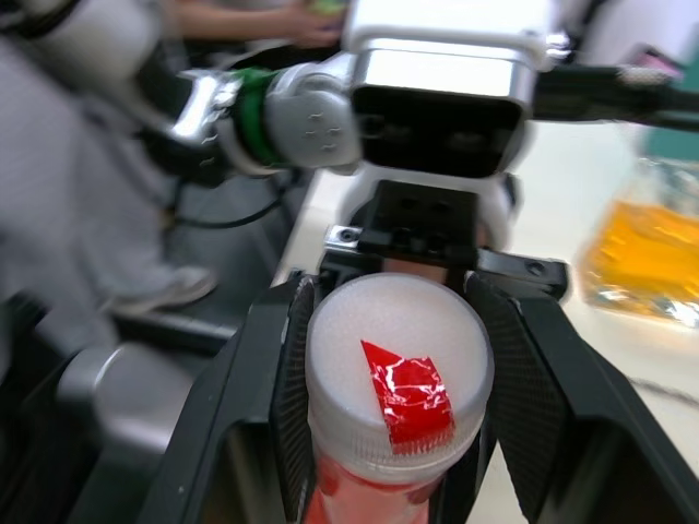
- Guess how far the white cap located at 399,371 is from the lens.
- ~77 millimeters
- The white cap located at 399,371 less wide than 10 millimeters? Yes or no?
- No
